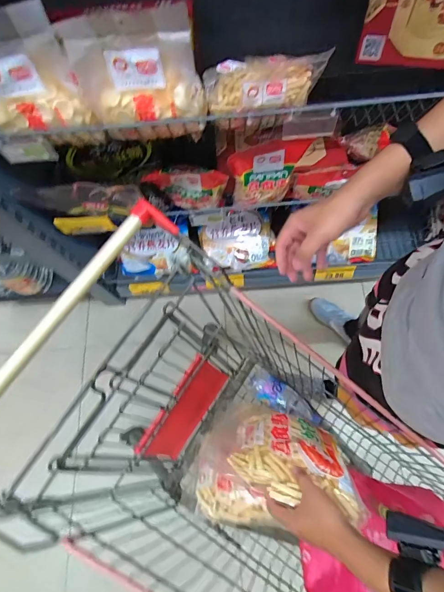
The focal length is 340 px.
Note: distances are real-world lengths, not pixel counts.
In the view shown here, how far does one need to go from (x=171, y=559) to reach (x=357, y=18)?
130.7cm

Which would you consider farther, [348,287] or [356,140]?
[348,287]

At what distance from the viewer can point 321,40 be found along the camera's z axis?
960 mm

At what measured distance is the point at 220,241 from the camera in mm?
1263

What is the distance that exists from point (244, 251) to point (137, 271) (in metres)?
0.414

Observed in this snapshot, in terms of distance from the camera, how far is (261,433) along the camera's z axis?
62.2 centimetres

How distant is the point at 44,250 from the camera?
0.995 meters

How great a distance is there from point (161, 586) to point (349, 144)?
3.613 ft

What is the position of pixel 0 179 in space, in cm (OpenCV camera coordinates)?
(-48.7, -25.9, 74.3)

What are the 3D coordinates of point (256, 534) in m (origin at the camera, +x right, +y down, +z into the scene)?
(0.087, 0.580, 0.843)

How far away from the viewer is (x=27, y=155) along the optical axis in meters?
0.685

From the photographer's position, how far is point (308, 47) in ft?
3.227

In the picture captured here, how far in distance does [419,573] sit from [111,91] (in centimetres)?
80.1

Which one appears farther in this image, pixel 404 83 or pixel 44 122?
pixel 404 83

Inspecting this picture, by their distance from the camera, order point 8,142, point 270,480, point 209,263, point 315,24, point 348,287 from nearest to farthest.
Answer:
point 270,480
point 8,142
point 315,24
point 209,263
point 348,287

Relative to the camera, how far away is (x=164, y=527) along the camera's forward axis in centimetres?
69.9

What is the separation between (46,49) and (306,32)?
0.748m

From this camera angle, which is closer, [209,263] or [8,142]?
[8,142]

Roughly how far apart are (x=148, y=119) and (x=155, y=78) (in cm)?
7.2

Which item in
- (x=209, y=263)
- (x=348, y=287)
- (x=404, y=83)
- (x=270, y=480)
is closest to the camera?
(x=270, y=480)

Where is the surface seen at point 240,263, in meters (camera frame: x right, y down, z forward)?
(0.074, -0.126, 1.279)

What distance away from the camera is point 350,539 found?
0.452 m

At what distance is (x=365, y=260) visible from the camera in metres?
1.292
